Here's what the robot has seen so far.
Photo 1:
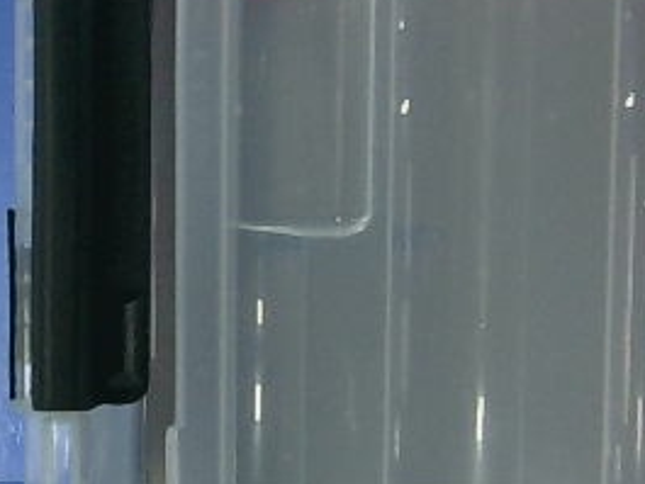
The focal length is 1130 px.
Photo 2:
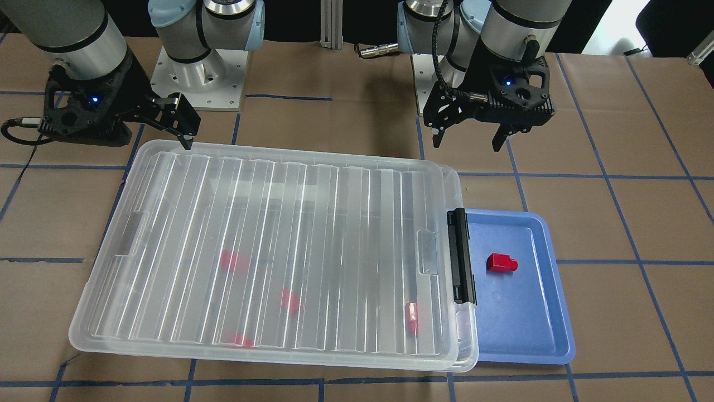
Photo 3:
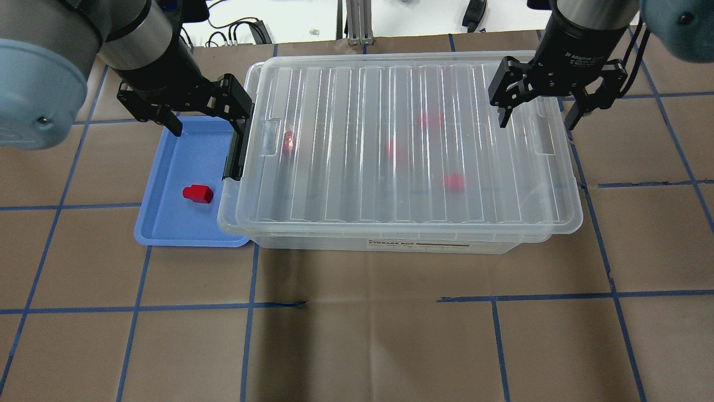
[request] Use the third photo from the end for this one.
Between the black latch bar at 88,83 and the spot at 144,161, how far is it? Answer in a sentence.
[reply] The distance separating the spot at 144,161 and the black latch bar at 88,83 is roughly 2.6 cm.
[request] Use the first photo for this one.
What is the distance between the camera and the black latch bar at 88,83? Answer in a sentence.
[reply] The camera is separated from the black latch bar at 88,83 by 30.1 cm.
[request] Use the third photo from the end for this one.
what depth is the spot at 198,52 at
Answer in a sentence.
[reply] The scene depth at the spot at 198,52 is 31.2 cm.
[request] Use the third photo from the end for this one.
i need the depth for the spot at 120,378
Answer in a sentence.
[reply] Relative to the camera, the spot at 120,378 sits at a depth of 31.0 cm.
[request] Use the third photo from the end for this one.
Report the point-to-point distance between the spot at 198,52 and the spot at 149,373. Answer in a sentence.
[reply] The distance of the spot at 198,52 from the spot at 149,373 is about 9.2 cm.
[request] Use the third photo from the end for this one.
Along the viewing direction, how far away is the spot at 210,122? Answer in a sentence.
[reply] The spot at 210,122 appears at a camera distance of 31.8 cm.
